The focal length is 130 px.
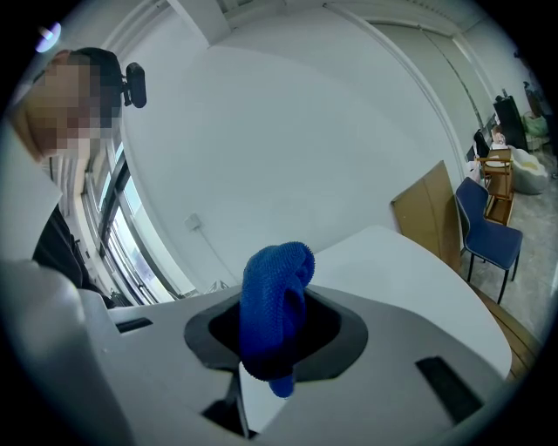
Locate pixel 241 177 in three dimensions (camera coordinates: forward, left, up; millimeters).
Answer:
(669, 196, 228)

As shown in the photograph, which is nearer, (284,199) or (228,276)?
(284,199)

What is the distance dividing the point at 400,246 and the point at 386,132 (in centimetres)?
66.5

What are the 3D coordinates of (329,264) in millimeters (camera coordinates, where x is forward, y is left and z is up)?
(472, -192, -170)

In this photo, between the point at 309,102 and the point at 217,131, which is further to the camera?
the point at 217,131

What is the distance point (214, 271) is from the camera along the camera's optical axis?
2.686 feet

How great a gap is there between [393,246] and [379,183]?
0.446 m

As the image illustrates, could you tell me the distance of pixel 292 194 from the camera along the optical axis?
2.185 feet

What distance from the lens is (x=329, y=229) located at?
68.8 cm

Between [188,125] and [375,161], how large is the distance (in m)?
1.116

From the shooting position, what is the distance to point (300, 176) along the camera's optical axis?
0.643m

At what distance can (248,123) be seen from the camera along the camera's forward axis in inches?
23.61

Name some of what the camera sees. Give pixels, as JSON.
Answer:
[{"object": "cloth", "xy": [275, 300]}]

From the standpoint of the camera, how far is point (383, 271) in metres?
0.284

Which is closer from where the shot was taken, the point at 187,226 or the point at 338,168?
the point at 338,168

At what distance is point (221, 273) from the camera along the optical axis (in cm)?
81.7

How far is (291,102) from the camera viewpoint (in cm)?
55.6

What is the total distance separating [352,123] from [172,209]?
3.996ft
